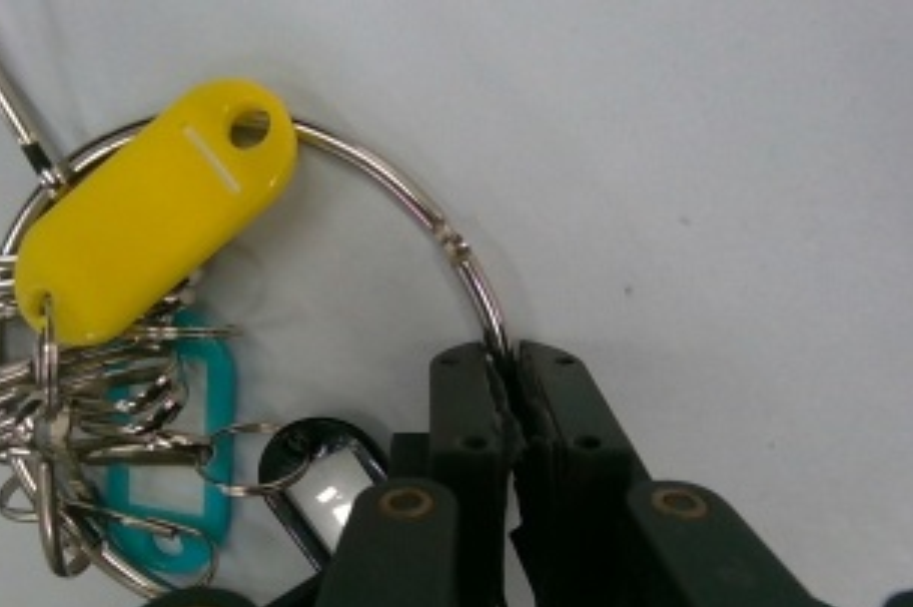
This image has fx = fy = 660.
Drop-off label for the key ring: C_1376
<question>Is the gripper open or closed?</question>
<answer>The gripper is closed, with its jaws pinched on the large metal ring.</answer>
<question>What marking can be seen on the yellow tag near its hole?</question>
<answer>There is a short, thin, pale straight line on the yellow tag near its hole.</answer>
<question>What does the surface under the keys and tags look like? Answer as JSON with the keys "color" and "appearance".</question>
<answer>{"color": "light grey or white", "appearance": "plain with a few small dark specks"}</answer>
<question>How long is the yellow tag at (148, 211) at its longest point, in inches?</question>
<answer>1.9</answer>
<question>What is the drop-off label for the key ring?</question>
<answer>The drop-off label for the key ring is C_1376.</answer>
